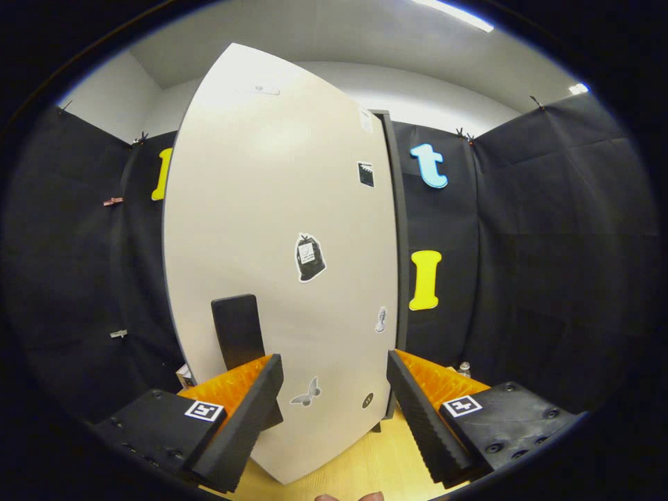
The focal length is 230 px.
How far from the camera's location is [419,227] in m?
0.921

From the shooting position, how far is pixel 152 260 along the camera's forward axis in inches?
26.03

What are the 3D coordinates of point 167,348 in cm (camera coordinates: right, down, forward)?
(-65.6, 43.0, 63.7)

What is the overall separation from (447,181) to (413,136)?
0.299 meters

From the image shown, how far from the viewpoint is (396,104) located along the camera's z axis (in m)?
0.929

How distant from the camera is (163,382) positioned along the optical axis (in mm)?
599

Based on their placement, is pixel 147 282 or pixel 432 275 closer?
pixel 147 282

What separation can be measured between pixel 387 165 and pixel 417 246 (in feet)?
2.013

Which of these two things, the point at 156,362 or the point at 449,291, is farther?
the point at 449,291

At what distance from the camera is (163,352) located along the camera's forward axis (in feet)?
2.059

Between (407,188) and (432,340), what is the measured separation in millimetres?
811

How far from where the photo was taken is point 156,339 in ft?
2.057

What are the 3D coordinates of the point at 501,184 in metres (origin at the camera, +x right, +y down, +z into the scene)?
(0.768, -0.358, 0.803)

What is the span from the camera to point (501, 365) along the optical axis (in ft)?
2.361

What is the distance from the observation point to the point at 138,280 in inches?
25.08

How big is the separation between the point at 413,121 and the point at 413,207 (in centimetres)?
54.9

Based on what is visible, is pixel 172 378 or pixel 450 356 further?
pixel 450 356

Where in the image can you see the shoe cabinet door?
(278, 229)
